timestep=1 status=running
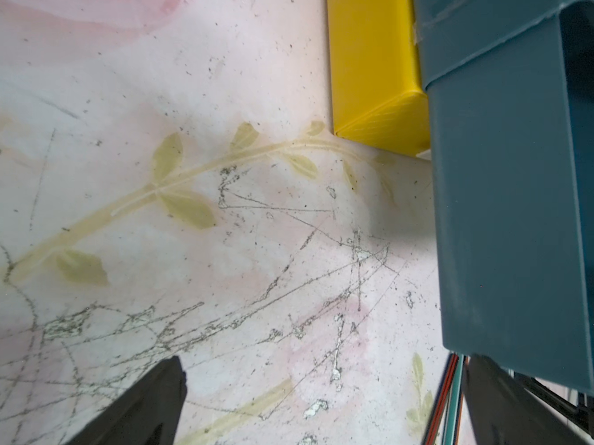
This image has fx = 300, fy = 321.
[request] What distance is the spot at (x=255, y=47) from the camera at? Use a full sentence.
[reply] The spot at (x=255, y=47) lies at roughly 194 millimetres from the camera.
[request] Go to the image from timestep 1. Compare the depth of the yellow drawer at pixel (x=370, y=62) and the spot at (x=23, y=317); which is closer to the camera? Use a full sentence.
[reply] Out of the yellow drawer at pixel (x=370, y=62) and the spot at (x=23, y=317), closest to the camera is the spot at (x=23, y=317).
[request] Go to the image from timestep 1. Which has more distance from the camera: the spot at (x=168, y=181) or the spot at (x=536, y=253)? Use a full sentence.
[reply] Of the spot at (x=536, y=253) and the spot at (x=168, y=181), the camera is farther from the spot at (x=168, y=181).
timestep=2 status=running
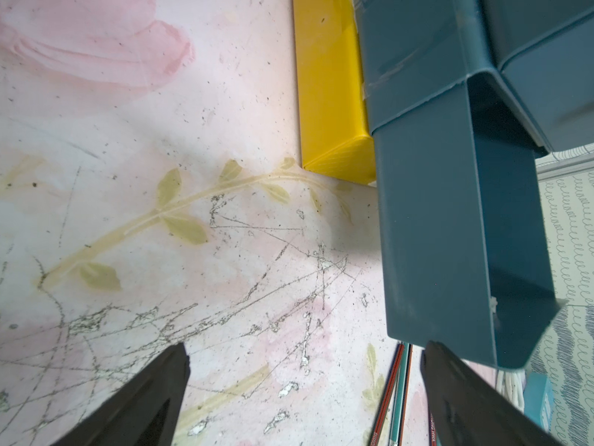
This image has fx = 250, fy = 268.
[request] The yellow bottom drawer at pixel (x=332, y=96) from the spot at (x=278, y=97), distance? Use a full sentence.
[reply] The vector from the yellow bottom drawer at pixel (x=332, y=96) to the spot at (x=278, y=97) has a length of 59 millimetres.
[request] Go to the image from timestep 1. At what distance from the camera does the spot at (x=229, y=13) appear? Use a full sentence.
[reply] The camera sees the spot at (x=229, y=13) at a depth of 187 millimetres.
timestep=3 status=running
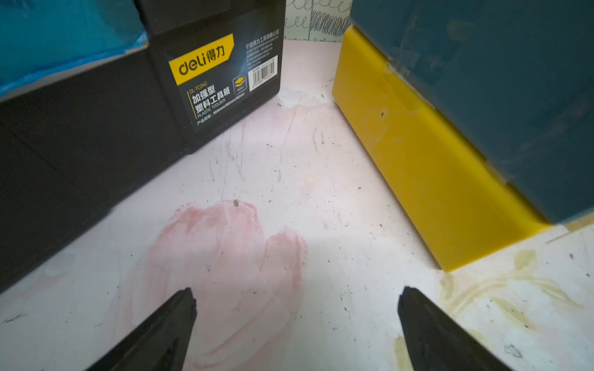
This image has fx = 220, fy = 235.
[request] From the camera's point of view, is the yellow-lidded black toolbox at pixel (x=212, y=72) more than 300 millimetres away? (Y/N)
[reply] N
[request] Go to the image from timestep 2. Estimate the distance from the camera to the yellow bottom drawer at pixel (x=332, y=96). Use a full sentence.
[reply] The range from the camera to the yellow bottom drawer at pixel (x=332, y=96) is 201 millimetres.
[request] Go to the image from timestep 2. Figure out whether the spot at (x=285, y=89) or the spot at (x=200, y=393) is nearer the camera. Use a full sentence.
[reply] Between the spot at (x=200, y=393) and the spot at (x=285, y=89), the one closer to the camera is the spot at (x=200, y=393).
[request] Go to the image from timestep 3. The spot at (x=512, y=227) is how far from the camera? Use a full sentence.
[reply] Seen from the camera, the spot at (x=512, y=227) lies at a depth of 109 millimetres.
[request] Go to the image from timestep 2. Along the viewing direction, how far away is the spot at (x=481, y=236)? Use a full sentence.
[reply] The camera sees the spot at (x=481, y=236) at a depth of 119 millimetres.
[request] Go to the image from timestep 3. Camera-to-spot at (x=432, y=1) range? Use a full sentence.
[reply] The spot at (x=432, y=1) lies at roughly 122 millimetres from the camera.
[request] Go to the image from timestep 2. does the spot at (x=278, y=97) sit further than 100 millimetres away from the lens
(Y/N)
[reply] Y
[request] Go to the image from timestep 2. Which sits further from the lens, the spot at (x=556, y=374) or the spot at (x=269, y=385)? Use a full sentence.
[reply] Of the spot at (x=269, y=385) and the spot at (x=556, y=374), the one farther from the camera is the spot at (x=556, y=374).
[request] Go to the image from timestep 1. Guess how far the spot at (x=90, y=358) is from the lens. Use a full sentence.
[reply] The spot at (x=90, y=358) appears at a camera distance of 135 millimetres.
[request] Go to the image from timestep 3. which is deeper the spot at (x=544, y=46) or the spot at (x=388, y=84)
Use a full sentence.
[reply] Comparing how far the spot at (x=544, y=46) and the spot at (x=388, y=84) are from the camera, the farther is the spot at (x=388, y=84).
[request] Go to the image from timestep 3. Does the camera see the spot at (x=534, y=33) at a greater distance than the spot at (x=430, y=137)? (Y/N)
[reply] N
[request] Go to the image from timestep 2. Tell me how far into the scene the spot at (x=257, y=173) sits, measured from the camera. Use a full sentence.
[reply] Measured from the camera, the spot at (x=257, y=173) is 206 millimetres away.
